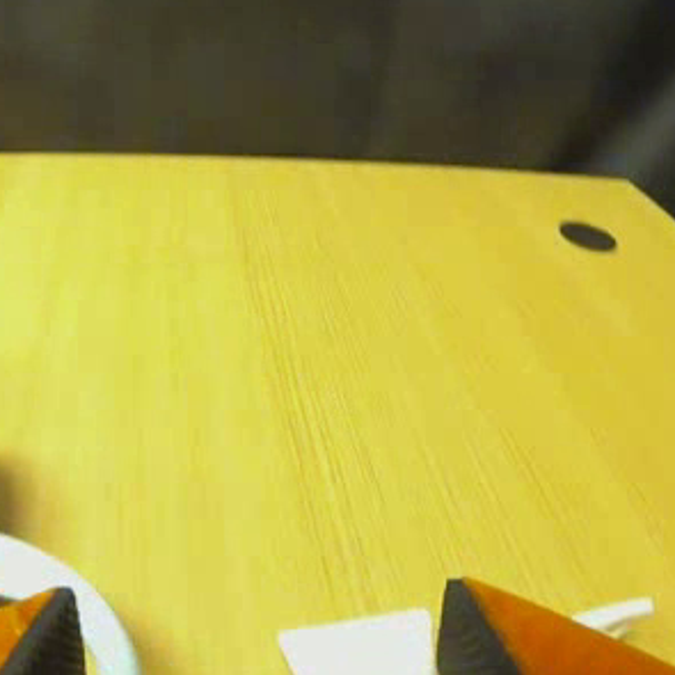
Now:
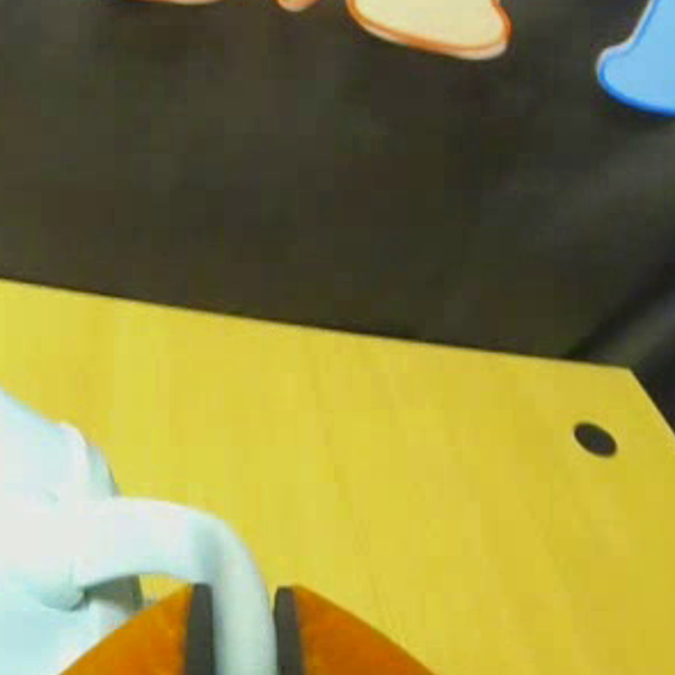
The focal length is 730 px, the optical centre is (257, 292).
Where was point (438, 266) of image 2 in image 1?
[360, 74]
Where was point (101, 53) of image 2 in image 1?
out of view
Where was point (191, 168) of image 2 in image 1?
[61, 0]
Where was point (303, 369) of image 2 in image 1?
[206, 183]
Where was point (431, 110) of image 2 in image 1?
out of view
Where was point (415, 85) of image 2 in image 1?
out of view
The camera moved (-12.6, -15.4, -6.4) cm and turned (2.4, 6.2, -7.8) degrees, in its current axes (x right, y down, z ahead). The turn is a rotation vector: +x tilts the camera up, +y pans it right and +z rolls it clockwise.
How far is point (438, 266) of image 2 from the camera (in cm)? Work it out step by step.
In image 1: (360, 74)
Lens distortion: too large to triangulate
Depth ≈ 69.9 cm
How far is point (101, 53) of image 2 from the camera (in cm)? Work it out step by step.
In image 1: out of view, so can't triangulate
Depth ≈ 52.4 cm
